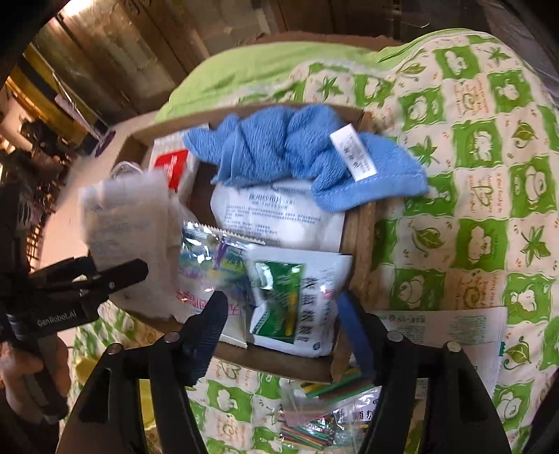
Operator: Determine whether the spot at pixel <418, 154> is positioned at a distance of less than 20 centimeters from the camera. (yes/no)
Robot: Yes
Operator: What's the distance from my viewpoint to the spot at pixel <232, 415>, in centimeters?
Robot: The camera is 14.0 centimeters from the spot at pixel <232, 415>.
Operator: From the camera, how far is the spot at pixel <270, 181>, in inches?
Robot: The spot at pixel <270, 181> sits about 6.5 inches away.
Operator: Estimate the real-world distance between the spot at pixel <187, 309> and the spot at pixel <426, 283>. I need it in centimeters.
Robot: They're about 18.1 centimeters apart.
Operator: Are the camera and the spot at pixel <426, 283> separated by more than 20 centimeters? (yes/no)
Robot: No
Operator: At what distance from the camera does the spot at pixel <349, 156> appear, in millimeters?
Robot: 126 millimeters or so.
